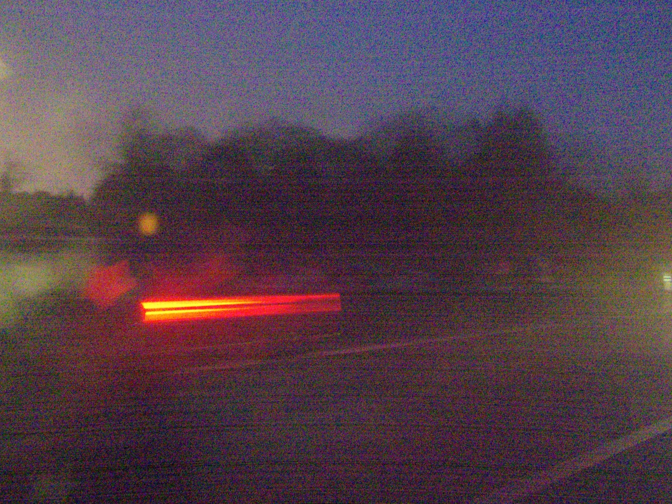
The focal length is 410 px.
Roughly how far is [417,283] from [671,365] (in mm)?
14180

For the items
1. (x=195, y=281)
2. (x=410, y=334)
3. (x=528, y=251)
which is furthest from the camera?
(x=528, y=251)

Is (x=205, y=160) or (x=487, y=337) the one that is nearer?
(x=487, y=337)

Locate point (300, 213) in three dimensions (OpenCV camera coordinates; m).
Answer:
(-2.09, -2.22, 24.58)

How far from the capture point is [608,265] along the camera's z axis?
28.6 metres

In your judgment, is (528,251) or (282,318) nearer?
(282,318)

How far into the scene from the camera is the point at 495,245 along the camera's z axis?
81.7 ft

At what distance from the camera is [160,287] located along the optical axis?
3.66 metres

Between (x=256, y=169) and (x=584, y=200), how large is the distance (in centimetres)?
2943

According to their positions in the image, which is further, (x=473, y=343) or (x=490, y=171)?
(x=490, y=171)

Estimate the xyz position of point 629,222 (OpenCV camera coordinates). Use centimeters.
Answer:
(2473, -238, 3538)

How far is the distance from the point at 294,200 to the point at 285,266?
2171 cm

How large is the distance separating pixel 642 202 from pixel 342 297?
48.7 meters

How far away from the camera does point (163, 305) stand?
3.29 m

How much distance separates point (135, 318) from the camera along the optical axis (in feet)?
10.0

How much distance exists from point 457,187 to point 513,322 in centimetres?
2166

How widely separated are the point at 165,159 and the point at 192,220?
53.7 ft

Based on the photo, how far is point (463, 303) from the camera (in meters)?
23.0

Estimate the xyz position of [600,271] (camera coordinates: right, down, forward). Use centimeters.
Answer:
(1678, 118, 2663)

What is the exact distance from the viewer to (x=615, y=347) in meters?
6.89

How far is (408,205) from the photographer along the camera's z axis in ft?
81.9

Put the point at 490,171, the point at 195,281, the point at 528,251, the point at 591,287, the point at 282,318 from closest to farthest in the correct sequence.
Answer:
the point at 195,281, the point at 282,318, the point at 591,287, the point at 528,251, the point at 490,171

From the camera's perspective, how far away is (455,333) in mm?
8161
